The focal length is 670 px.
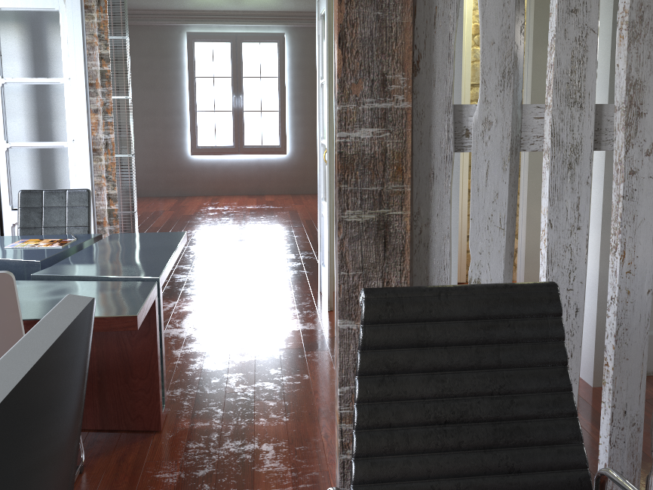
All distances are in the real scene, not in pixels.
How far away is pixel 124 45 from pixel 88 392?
251cm

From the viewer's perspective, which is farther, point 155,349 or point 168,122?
point 168,122

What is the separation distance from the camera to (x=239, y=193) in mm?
11309

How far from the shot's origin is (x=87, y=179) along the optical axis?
15.2 ft

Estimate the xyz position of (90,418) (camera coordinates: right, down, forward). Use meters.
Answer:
(-1.03, 0.76, 2.98)

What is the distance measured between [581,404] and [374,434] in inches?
86.6

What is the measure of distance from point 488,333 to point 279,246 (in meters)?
5.64

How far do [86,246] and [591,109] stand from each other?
118 inches

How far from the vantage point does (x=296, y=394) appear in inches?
132

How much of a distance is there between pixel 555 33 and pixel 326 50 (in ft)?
9.50

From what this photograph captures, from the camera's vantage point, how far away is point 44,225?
4.10 m

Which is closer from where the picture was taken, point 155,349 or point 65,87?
point 155,349

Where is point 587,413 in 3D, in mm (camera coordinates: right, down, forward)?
(1204, 775, 3099)

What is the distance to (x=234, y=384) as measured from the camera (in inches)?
136

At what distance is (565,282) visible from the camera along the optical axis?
174 cm

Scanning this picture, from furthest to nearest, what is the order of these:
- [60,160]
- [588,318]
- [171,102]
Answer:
1. [171,102]
2. [60,160]
3. [588,318]

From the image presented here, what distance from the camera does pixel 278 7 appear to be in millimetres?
10279

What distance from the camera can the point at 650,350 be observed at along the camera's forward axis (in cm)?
349

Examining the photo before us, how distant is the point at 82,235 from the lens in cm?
399

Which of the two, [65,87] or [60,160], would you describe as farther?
[60,160]

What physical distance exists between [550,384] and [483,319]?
7.7 inches

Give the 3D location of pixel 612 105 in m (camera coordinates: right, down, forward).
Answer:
(0.73, -0.36, 1.68)

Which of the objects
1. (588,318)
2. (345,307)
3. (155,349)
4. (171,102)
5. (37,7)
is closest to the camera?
(345,307)
